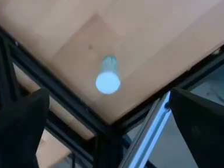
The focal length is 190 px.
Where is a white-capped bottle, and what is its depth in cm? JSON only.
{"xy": [107, 76], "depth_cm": 20.7}
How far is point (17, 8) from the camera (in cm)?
25.6
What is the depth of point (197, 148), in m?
0.079
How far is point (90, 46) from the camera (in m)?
0.262
